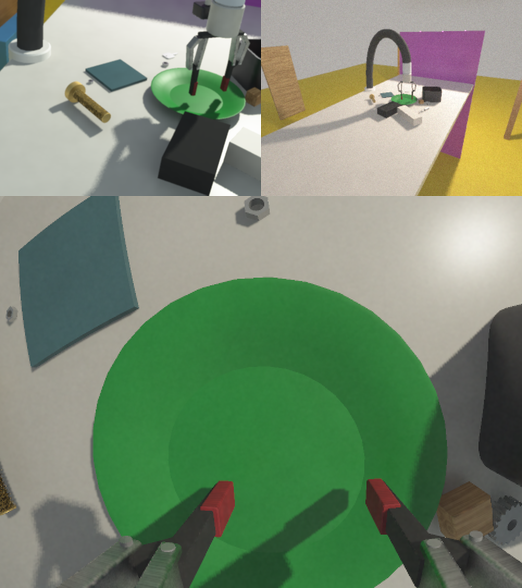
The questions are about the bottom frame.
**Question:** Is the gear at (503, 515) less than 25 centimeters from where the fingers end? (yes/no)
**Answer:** yes

